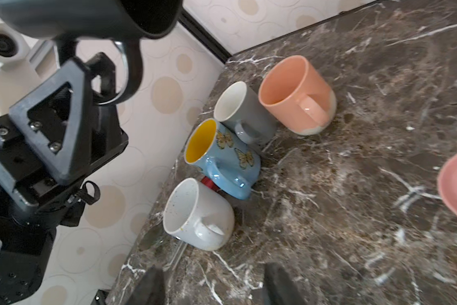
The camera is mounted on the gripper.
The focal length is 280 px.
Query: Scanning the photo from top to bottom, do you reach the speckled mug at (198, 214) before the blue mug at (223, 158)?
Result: no
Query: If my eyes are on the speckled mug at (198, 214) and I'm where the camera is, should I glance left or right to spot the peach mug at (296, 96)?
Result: right
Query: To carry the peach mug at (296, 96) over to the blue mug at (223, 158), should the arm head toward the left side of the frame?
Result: yes
